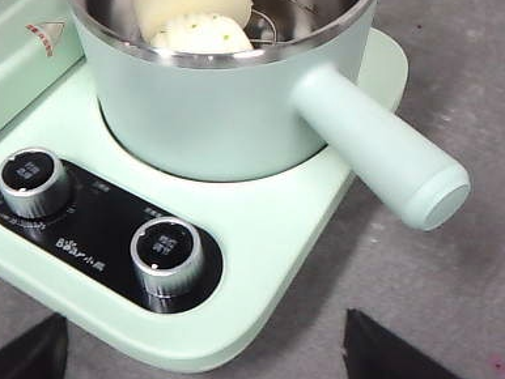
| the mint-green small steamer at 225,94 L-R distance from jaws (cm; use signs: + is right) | 1 |
